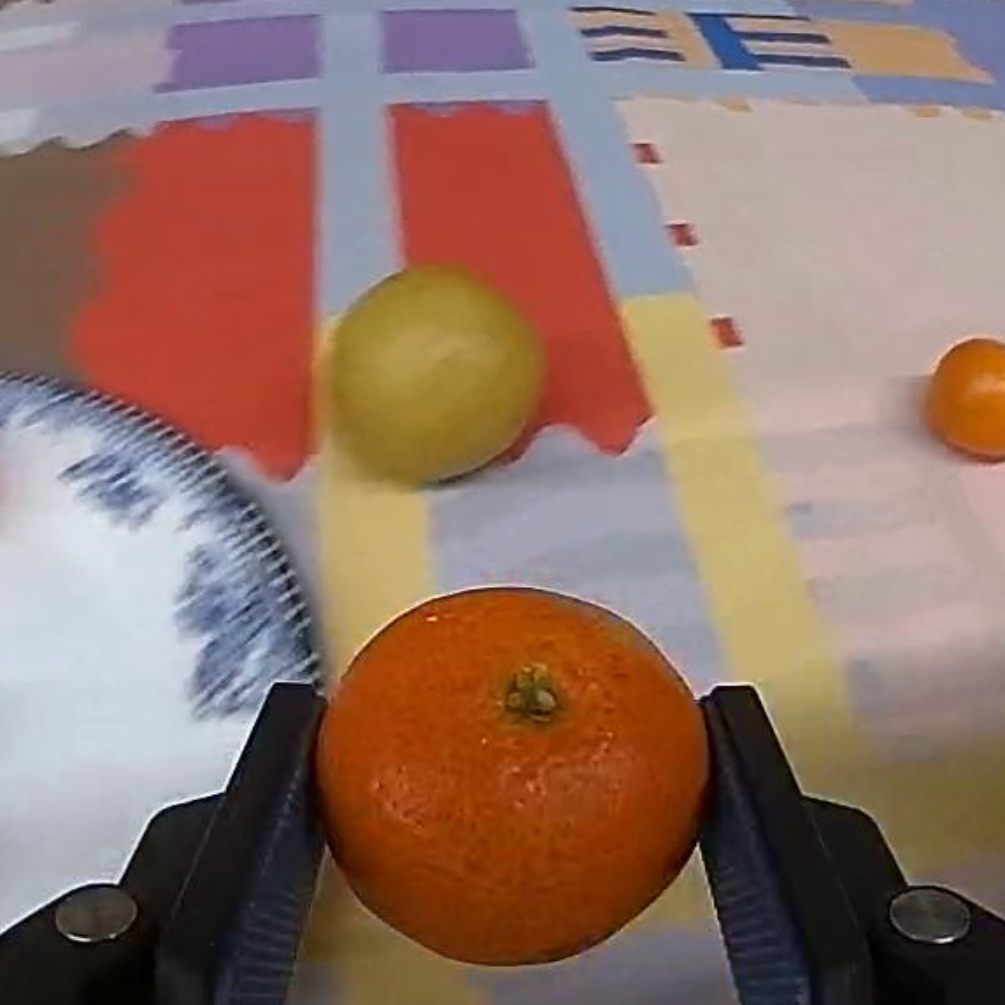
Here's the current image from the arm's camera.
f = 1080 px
Q1. In a per-half count of items, which half's total, right or left, does the plate at (99,628) add to?
1: left
2: right
A1. 1

Q2. Sweeping your eyes across from the right edge, would the plate at (99,628) be seen before or after the midpoint?
1: before
2: after
A2. 2

